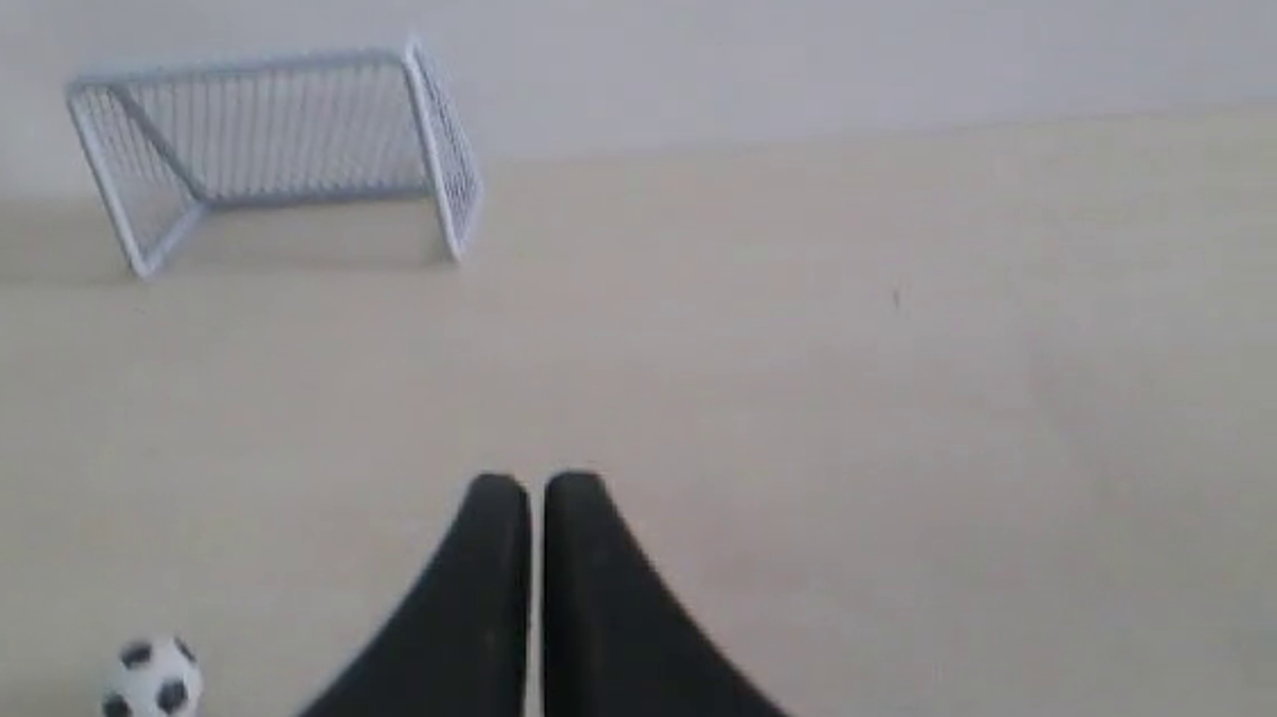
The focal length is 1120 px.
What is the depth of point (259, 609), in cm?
43.8
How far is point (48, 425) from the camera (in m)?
0.569
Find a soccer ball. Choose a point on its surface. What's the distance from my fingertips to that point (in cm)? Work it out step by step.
Where the fingertips would meet: at (543, 550), depth ~ 12.0 cm
Soccer ball: at (155, 684), depth ~ 37.1 cm
Ahead = object depth - fingertip depth = 37.1 - 12.0 = 25.1 cm
Right of the fingertips ~ -12.9 cm
Down from the fingertips ~ 11.0 cm
Total distance = sqrt(ahead**2 + right**2 + down**2) = sqrt(25.1**2 + (-12.9)**2 + 11.0**2) = 30.3 cm
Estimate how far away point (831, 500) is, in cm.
44.5
